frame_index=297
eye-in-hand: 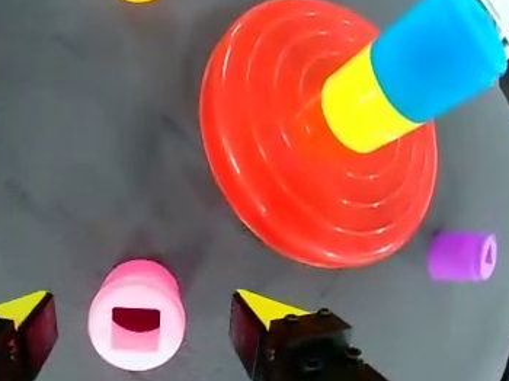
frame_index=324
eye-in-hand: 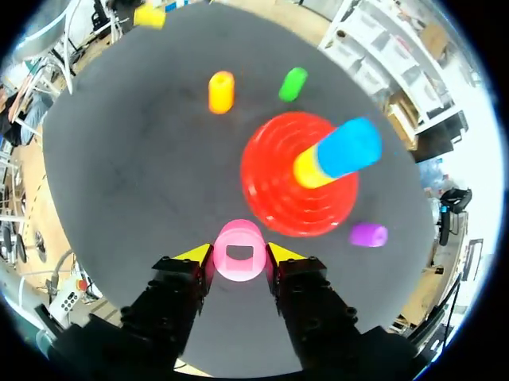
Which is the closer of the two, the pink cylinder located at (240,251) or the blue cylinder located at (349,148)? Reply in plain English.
In the depth comparison of the pink cylinder located at (240,251) and the blue cylinder located at (349,148), the closer one is the blue cylinder.

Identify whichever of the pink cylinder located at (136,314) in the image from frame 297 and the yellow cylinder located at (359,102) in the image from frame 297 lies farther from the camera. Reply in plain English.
Of the pink cylinder located at (136,314) in the image from frame 297 and the yellow cylinder located at (359,102) in the image from frame 297, the more remote from the camera is the yellow cylinder.

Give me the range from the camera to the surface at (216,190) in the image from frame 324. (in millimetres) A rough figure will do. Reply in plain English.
The camera is separated from the surface at (216,190) in the image from frame 324 by 209 millimeters.

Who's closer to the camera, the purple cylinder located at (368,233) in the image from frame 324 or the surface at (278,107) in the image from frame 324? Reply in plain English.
Of the two, the purple cylinder located at (368,233) in the image from frame 324 and the surface at (278,107) in the image from frame 324, the one nearest the camera is the purple cylinder located at (368,233) in the image from frame 324.

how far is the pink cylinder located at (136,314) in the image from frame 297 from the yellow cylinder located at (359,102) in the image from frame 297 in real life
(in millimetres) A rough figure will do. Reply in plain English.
From the yellow cylinder located at (359,102) in the image from frame 297 to the pink cylinder located at (136,314) in the image from frame 297 it is 127 millimeters.

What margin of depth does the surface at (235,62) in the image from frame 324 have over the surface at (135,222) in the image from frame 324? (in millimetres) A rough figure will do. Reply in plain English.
The range offset of the surface at (235,62) in the image from frame 324 beyond the surface at (135,222) in the image from frame 324 is 54 millimeters.

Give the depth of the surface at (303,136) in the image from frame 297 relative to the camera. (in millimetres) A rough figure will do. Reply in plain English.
The camera is separated from the surface at (303,136) in the image from frame 297 by 153 millimeters.

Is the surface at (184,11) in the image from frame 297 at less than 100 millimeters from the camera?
no

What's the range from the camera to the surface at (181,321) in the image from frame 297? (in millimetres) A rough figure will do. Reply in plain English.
The surface at (181,321) in the image from frame 297 has a depth from the camera of 96 millimeters.

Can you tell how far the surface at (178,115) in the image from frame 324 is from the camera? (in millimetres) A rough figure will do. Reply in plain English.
The surface at (178,115) in the image from frame 324 is at a depth of 217 millimeters.

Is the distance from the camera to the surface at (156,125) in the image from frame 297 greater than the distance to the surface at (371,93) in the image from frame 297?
yes

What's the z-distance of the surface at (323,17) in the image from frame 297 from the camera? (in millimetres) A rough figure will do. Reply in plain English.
The camera is separated from the surface at (323,17) in the image from frame 297 by 176 millimeters.

